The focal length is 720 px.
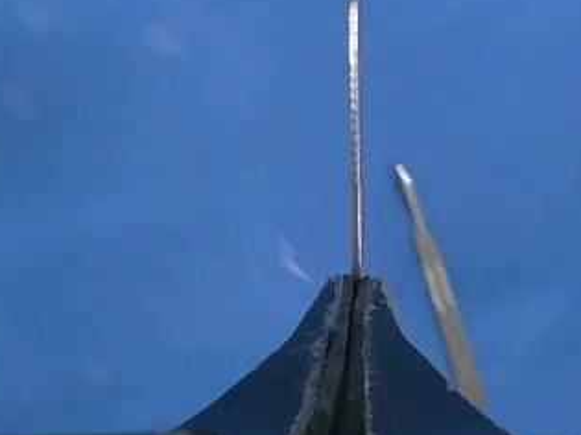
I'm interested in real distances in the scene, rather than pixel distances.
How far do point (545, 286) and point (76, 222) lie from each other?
8.25 inches

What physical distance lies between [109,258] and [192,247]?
0.028m

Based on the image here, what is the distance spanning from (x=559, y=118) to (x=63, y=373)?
0.749 feet

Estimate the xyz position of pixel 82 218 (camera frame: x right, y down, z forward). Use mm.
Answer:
(-68, 0, 252)

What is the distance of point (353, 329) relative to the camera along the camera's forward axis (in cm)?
11.4

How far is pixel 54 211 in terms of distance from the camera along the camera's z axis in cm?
24.9

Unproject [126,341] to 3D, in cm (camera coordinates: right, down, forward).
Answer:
(-5.6, 4.3, 26.6)

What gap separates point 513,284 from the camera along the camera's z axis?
0.324 m

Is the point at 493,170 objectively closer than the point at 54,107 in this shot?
No

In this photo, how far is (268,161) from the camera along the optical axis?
0.887 ft

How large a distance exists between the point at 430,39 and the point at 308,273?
4.19 inches

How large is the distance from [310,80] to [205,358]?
11.1 cm

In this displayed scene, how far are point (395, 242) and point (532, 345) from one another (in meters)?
0.100

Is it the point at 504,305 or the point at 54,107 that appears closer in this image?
the point at 54,107

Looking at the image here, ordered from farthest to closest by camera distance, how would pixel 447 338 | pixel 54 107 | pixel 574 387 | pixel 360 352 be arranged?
pixel 574 387, pixel 447 338, pixel 54 107, pixel 360 352

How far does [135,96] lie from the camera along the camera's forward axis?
0.823 feet

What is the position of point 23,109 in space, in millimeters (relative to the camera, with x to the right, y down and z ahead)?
(-84, -35, 241)

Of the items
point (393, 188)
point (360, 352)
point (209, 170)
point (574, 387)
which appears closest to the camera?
point (360, 352)

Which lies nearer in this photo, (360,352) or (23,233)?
(360,352)

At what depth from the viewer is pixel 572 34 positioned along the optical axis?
310mm

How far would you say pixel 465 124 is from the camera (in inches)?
11.76

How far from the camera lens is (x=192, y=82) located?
0.840 ft

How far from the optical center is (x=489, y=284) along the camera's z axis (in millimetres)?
319
